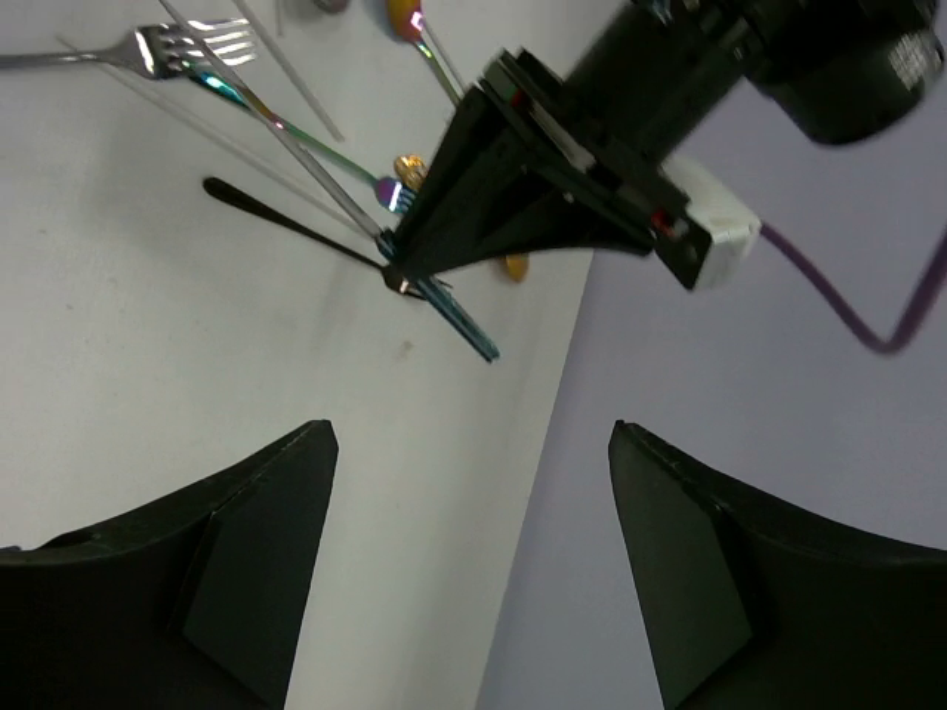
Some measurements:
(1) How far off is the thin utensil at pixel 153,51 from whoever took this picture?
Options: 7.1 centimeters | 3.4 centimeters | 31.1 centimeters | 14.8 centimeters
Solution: 31.1 centimeters
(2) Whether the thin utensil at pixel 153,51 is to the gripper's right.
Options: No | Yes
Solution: No
